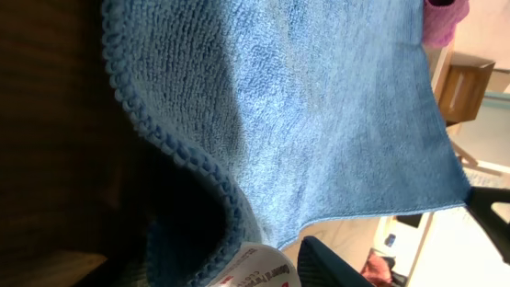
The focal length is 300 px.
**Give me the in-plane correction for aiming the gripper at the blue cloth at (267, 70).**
right: 2 cm, then up: 5 cm

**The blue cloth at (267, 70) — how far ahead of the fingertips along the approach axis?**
5 cm

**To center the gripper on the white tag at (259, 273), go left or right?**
right

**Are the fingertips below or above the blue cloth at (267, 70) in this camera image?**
below

